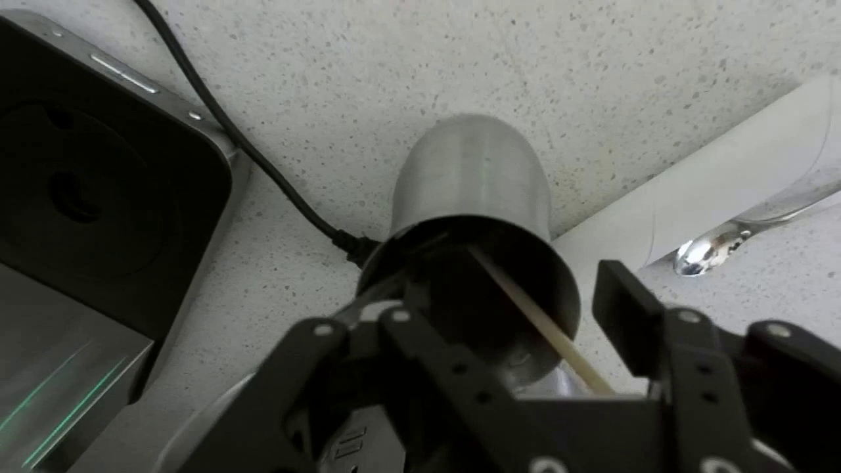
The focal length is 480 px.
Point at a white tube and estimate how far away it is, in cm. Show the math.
Position in the image: (730, 170)
Endpoints: (687, 157), (727, 221)
Size in pixels = √((727 − 687)² + (221 − 157)²) = 75 px
Physical size ≈ 4.2 cm
Distance from the camera = focal length × physical size / size in pixels = 480 × 4.2 / 75 = 26.9 cm
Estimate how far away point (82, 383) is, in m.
0.321
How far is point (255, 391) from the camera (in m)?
0.094
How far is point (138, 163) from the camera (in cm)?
29.5
